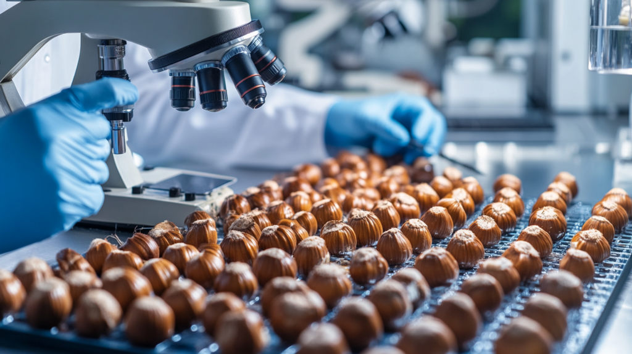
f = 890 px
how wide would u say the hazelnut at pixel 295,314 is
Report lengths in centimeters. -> 2.0
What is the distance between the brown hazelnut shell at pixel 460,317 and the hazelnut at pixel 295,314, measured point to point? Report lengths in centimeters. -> 7.9
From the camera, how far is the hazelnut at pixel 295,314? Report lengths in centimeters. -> 42.6
